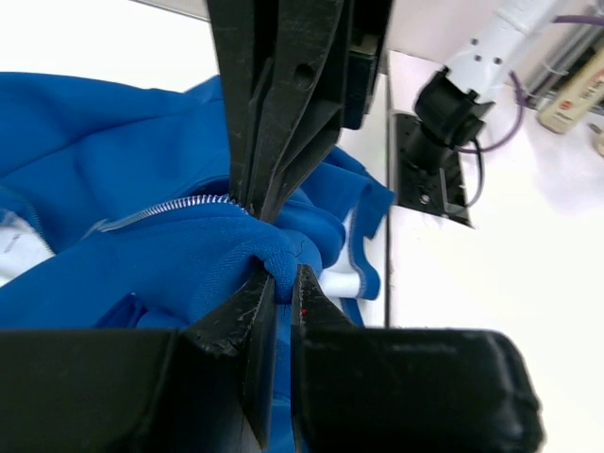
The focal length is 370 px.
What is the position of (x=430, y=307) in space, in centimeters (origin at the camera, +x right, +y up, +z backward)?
(15.5, -9.3, -44.5)

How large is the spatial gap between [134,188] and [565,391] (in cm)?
54.4

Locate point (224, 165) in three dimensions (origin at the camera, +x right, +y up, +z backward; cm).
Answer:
(-8.5, 7.0, -40.6)

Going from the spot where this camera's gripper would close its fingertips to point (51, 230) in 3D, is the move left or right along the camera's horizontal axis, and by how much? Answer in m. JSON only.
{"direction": "left", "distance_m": 0.255}

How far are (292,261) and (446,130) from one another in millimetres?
415

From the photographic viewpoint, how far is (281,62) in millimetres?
132

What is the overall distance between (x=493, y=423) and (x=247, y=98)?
135 millimetres

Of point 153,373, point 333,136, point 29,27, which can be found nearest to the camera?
point 153,373

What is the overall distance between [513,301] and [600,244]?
0.748 ft

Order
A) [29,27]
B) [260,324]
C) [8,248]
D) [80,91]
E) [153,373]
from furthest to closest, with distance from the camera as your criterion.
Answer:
[29,27]
[80,91]
[8,248]
[260,324]
[153,373]

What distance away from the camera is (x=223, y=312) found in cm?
9.2

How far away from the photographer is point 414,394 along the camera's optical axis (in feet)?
0.100

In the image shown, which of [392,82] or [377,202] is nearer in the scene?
[377,202]

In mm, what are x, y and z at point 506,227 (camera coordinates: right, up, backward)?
(305, 3, -550)

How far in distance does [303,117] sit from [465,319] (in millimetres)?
380

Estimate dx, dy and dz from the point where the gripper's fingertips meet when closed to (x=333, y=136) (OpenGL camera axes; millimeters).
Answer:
(22, 65, -42)

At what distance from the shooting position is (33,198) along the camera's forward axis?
1.311 feet

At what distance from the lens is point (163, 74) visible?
0.563 metres

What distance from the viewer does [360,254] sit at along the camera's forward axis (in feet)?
1.455

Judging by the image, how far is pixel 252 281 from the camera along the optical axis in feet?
0.390

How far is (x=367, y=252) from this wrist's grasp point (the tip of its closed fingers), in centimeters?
33.4

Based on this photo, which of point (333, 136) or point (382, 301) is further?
point (382, 301)

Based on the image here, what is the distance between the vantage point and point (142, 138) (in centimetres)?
43.7

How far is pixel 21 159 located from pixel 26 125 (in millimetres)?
40

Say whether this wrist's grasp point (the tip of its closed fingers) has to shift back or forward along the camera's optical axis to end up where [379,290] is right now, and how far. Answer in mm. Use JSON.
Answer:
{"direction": "forward", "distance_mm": 259}

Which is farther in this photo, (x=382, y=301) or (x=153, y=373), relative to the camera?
(x=382, y=301)

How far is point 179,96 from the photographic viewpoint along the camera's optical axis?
460mm
